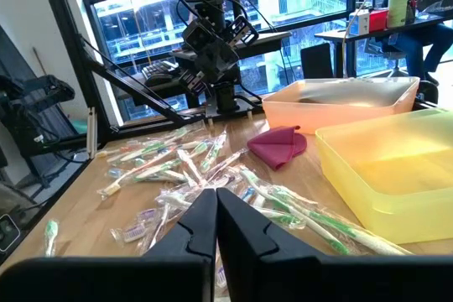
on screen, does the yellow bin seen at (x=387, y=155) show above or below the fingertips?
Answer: above
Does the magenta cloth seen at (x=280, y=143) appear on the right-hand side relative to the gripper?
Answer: yes
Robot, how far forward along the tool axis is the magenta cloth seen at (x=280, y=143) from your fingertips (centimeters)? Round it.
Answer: around 39 centimeters
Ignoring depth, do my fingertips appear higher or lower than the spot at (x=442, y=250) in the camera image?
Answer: higher
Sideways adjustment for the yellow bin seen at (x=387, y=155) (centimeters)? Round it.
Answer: 28 centimeters right
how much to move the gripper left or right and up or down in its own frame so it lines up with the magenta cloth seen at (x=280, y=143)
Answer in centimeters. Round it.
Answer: 15 centimeters right, 11 centimeters down
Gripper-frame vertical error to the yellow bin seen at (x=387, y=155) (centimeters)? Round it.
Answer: 9 centimeters down
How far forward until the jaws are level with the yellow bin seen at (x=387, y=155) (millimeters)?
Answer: around 285 millimeters
